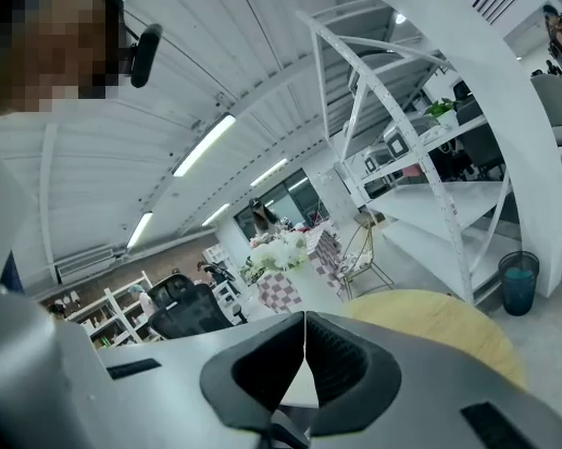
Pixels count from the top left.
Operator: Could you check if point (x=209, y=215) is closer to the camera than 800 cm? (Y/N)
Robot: Y.
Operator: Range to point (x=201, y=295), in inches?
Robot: Roughly 41.4 in from the viewpoint.
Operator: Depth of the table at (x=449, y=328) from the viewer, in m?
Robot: Close to 0.182 m.
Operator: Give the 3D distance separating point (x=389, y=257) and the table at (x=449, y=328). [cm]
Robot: It's about 203.4 cm.
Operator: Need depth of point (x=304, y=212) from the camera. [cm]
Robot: It's roughly 493.4 cm from the lens.
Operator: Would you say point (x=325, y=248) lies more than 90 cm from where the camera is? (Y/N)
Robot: Y.
